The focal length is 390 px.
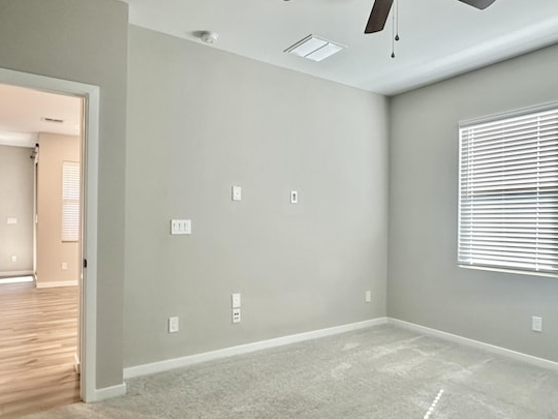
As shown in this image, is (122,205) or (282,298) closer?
(122,205)

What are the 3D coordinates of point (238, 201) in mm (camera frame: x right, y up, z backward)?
(-373, 74, -3578)

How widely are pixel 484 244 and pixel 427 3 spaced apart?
2.25 m

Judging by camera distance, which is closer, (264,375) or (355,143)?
(264,375)

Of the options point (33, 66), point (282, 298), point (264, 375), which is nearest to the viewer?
point (33, 66)

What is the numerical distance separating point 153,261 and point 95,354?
2.59 ft

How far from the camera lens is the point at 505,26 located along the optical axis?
293 centimetres

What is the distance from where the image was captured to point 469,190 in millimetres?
3818

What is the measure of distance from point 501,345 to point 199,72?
3.67m

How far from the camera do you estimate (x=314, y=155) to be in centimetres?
409

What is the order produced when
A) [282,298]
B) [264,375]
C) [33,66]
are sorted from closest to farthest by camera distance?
1. [33,66]
2. [264,375]
3. [282,298]

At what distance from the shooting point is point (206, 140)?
3.41 m

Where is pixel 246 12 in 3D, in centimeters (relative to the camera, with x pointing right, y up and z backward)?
(-23, 142, -285)

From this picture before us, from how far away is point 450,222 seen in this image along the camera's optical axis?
397 centimetres

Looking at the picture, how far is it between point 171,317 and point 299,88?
2511mm

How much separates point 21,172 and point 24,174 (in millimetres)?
66

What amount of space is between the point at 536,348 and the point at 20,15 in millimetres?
4550

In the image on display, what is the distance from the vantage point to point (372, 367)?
3.17 m

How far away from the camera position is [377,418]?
234 centimetres

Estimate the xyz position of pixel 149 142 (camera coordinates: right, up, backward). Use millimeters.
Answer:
(-1031, 534, -3144)

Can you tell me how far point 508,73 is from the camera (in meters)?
3.51

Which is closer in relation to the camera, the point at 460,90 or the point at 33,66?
the point at 33,66

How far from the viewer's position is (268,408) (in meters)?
2.48
